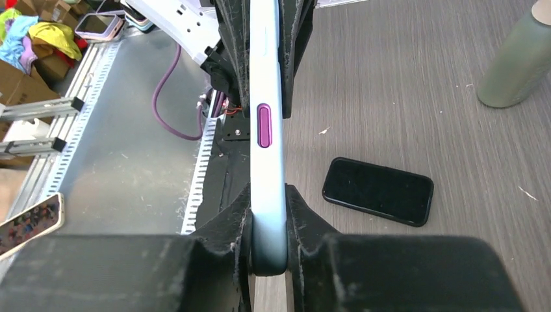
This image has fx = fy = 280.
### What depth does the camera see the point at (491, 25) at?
Its depth is about 48.8 cm.

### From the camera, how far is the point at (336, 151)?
Maybe 47.1 cm.

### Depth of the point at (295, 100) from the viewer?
It's about 53.9 cm away.

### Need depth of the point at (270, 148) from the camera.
10.4 cm, roughly.

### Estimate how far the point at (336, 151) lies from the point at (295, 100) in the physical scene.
Around 13.6 cm.

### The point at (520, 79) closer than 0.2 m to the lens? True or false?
False

